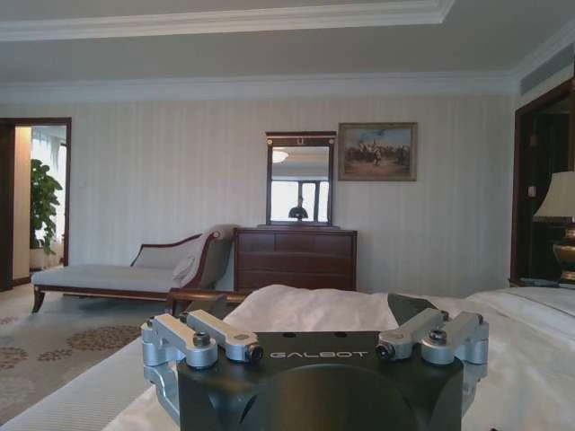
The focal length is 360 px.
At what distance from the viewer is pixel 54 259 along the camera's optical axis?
4464 millimetres

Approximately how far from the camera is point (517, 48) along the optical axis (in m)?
3.009

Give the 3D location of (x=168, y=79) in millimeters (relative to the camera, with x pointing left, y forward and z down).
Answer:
(1296, 3766, -1498)

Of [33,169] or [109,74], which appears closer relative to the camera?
[109,74]

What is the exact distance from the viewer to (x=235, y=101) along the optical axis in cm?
376.5

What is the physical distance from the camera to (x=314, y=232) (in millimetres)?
3242

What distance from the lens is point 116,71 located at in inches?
141.34

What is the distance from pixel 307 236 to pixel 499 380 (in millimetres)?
2456

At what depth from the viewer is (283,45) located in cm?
301.0

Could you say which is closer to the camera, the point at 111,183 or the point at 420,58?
the point at 420,58

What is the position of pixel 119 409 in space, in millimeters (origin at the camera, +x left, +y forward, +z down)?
(473, 978, 527)

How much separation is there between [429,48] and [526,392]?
299.6cm

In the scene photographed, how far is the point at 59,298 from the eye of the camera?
3729mm

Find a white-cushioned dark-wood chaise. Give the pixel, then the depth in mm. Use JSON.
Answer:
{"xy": [127, 270], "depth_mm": 3532}

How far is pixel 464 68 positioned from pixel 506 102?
0.549 meters

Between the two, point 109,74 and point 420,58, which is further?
point 109,74

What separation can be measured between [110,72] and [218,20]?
1534mm

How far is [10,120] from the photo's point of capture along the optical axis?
3.987 metres
